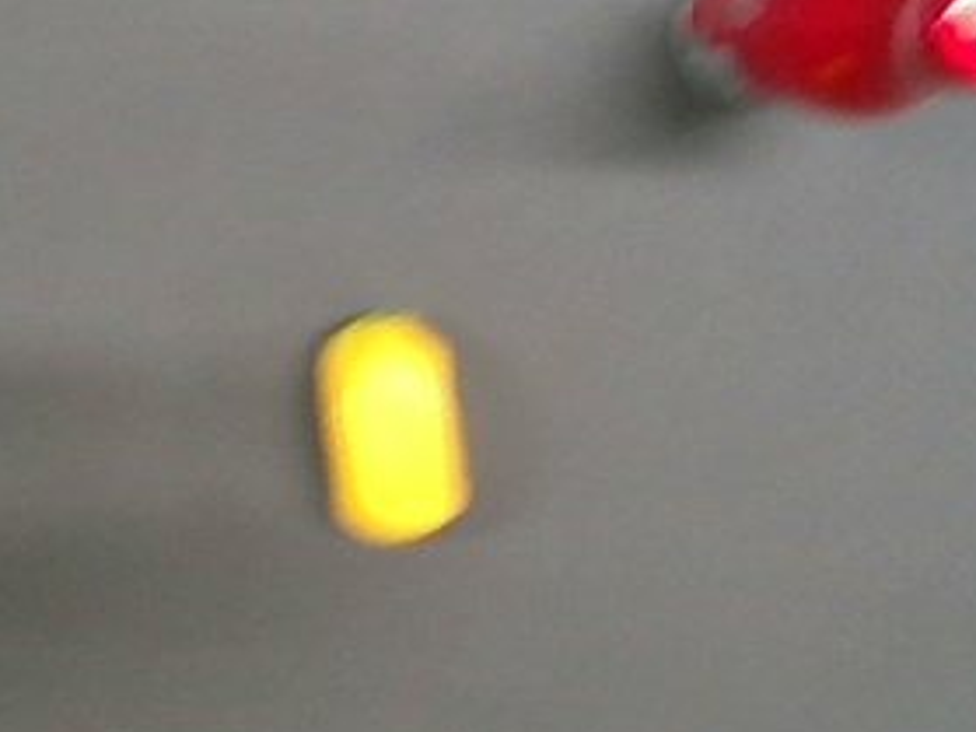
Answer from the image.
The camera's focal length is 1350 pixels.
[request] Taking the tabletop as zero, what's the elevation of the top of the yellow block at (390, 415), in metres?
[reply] It reaches 0.043 m.
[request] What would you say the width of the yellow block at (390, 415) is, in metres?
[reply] Just about 0.047 m.
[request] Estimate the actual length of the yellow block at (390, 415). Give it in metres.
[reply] Probably 0.079 m.
